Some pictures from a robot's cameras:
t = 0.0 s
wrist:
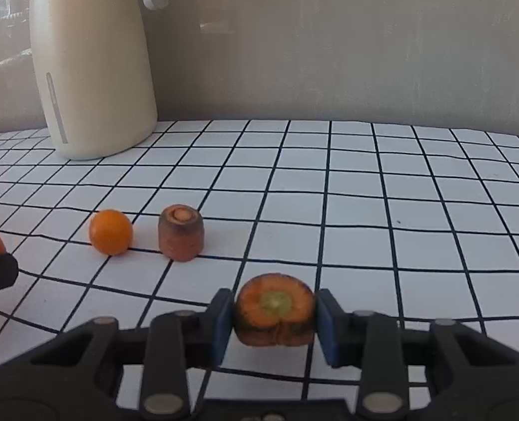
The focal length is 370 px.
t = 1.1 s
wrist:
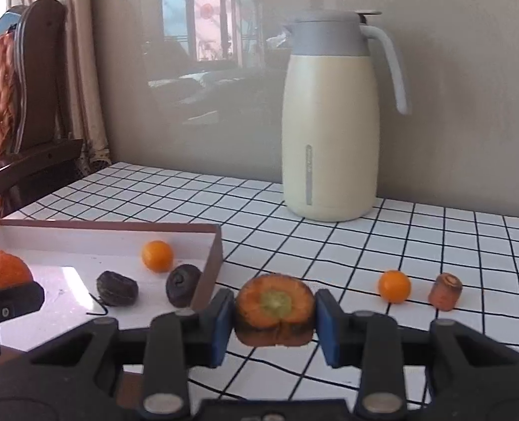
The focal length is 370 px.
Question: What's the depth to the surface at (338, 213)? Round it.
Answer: 48 cm from the camera.

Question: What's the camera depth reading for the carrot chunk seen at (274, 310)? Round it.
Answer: Its depth is about 13 cm.

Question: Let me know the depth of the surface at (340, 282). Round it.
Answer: That's 37 cm.

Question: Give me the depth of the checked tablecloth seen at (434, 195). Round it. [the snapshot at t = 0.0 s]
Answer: Approximately 28 cm.

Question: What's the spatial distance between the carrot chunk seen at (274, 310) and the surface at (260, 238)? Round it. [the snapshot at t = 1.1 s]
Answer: Roughly 34 cm in a straight line.

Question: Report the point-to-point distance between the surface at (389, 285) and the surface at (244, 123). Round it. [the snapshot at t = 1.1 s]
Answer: I'd say 42 cm.

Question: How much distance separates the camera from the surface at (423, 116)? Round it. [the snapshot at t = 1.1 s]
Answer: It's about 50 cm away.

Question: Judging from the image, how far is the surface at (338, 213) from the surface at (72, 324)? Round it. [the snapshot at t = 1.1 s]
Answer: About 35 cm, straight-line.

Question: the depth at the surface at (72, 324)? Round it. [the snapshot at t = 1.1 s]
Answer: Roughly 32 cm.

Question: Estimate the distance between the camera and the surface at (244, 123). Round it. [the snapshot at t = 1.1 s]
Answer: Around 65 cm.

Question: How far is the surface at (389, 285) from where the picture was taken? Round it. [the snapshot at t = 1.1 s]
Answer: Somewhere near 33 cm.

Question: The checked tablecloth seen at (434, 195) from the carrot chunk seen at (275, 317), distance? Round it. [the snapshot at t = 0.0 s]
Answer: Close to 21 cm.

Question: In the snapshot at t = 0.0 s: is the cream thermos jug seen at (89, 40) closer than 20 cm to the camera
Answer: no

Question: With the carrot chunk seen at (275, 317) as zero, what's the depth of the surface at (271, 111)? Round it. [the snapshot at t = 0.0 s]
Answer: I'd say 32 cm.

